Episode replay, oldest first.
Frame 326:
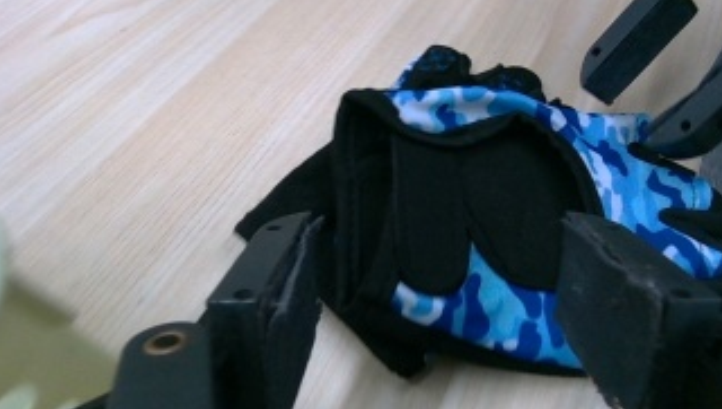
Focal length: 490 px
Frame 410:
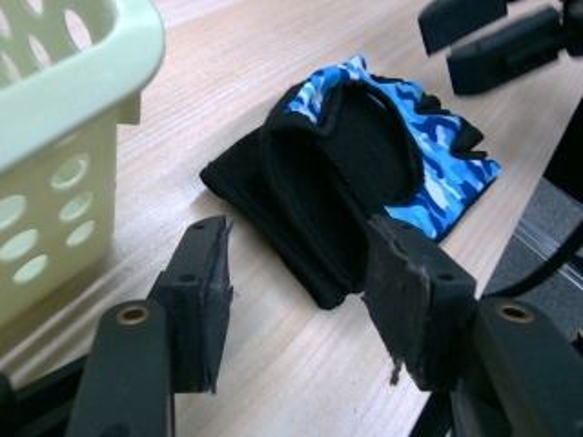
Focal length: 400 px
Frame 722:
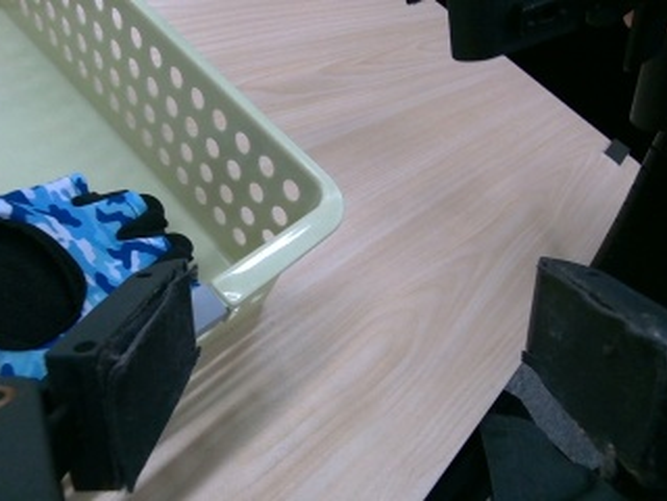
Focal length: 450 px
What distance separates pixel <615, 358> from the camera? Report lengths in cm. Approx. 7.1 cm
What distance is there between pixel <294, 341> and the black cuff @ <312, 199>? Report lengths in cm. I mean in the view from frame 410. Approx. 5.1 cm
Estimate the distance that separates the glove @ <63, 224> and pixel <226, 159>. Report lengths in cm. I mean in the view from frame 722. Approx. 7.3 cm
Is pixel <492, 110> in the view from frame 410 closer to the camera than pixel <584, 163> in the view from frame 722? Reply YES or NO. YES
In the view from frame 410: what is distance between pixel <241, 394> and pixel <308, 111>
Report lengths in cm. Approx. 10.2 cm
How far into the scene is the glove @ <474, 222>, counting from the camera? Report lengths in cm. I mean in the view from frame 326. Approx. 13.4 cm
